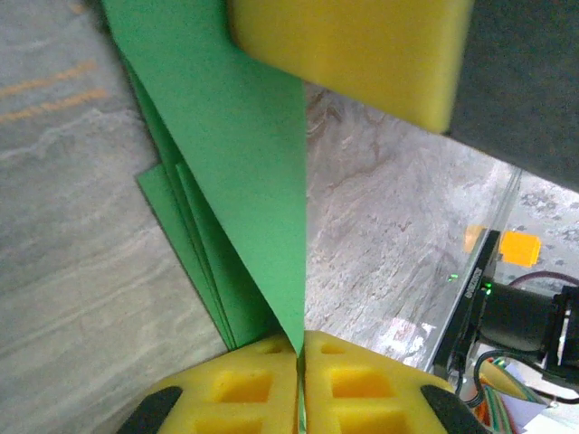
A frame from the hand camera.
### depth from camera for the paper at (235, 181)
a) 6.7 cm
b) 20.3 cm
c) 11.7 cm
a) 6.7 cm

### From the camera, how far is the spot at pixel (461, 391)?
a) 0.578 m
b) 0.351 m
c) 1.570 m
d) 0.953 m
b) 0.351 m

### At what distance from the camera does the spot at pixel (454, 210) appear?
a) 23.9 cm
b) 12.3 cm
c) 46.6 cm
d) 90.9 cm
a) 23.9 cm

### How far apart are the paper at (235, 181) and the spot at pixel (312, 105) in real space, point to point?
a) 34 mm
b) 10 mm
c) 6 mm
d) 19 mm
a) 34 mm

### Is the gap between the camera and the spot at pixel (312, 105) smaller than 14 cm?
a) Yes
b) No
a) Yes

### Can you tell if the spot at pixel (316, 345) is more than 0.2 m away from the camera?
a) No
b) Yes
a) No

